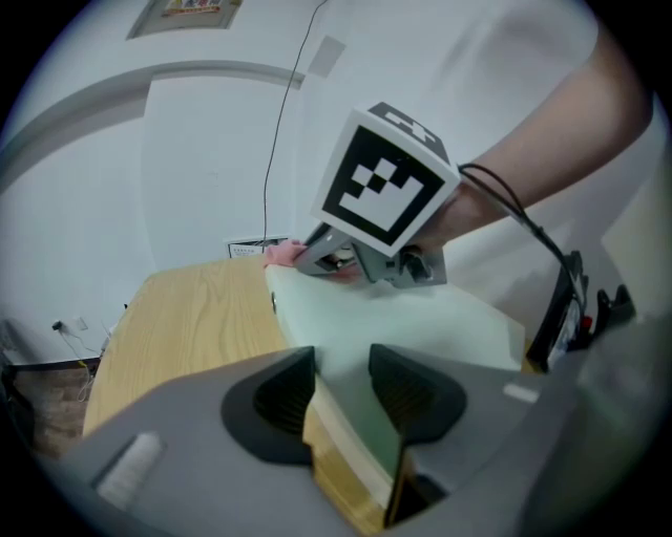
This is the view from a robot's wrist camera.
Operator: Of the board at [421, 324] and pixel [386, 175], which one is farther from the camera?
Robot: It would be the board at [421, 324].
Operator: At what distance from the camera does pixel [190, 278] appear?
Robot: Approximately 263mm.
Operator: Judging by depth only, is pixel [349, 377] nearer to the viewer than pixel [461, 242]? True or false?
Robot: True.
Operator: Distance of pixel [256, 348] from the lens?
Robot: It's roughly 163mm from the lens.
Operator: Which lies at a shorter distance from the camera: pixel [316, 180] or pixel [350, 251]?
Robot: Pixel [350, 251] is nearer the lens.
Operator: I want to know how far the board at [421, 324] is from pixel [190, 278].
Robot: Just about 411mm.
